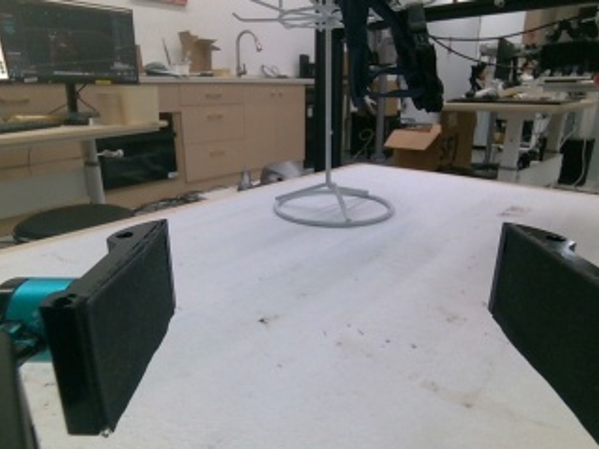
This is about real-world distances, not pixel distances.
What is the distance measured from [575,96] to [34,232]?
2350 mm

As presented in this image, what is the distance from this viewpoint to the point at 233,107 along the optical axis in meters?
3.093

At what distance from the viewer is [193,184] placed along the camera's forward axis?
9.894ft

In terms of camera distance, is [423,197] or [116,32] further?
[116,32]

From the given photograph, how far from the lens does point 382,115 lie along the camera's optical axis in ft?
11.622

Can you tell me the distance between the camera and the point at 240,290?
0.287 m

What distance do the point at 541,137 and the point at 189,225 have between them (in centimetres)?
285.8

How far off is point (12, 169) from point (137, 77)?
2.872ft

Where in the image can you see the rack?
(334,206)

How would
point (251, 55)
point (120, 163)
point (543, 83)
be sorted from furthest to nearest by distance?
point (251, 55)
point (120, 163)
point (543, 83)

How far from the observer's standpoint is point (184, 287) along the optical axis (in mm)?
291

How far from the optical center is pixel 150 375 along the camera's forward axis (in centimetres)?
20.2

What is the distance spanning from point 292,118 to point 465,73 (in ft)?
5.068

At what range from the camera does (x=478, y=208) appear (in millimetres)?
477

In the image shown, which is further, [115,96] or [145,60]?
[145,60]

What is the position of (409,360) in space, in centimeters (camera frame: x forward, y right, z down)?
(21.4, 5.7, 7.1)

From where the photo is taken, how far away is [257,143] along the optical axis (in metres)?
3.342

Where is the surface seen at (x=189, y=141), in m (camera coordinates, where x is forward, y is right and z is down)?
(2.916, -0.792, -0.601)
